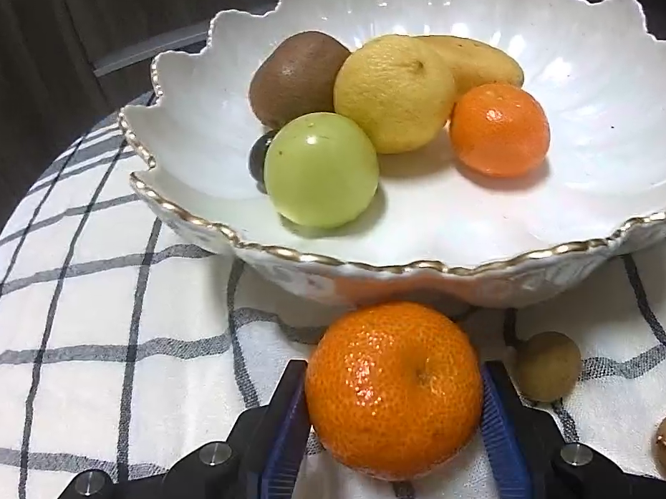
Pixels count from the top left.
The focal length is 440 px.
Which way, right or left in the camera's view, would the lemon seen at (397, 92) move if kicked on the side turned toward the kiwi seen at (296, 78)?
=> right
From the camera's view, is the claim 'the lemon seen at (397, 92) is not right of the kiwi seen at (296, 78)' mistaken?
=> yes
